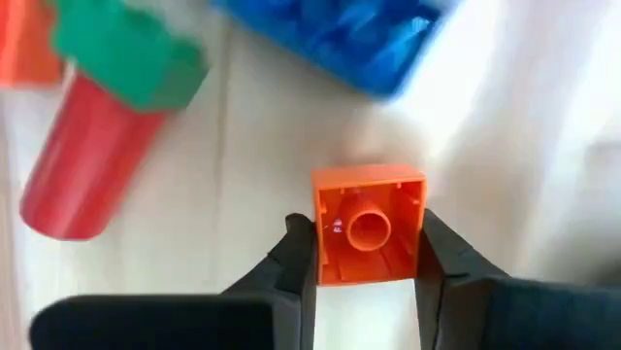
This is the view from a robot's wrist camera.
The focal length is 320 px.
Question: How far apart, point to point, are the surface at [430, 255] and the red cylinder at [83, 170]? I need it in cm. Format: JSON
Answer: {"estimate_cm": 11.1}

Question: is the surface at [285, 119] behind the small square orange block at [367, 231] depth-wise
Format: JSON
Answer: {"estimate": true}

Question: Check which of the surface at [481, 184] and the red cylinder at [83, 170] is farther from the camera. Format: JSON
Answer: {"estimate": "surface at [481, 184]"}

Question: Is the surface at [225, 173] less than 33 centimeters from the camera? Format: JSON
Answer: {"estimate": true}

